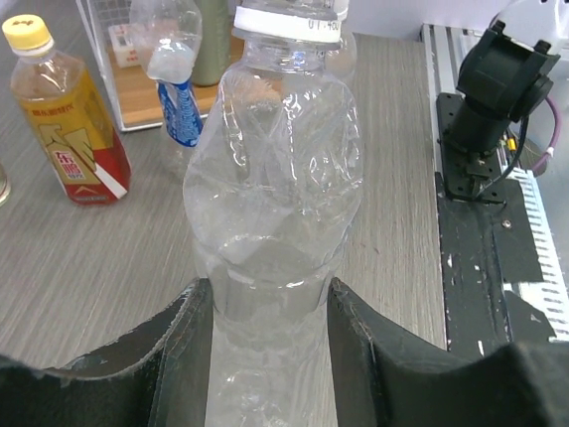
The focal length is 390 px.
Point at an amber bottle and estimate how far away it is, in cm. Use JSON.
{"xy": [66, 119], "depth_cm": 33.3}
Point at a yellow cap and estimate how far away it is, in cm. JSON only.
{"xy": [26, 32], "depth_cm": 29.0}
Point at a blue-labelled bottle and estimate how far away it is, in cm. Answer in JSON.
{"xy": [175, 79], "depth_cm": 34.6}
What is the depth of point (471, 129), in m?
0.468
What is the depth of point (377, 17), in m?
0.694
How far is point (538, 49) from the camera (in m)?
0.371
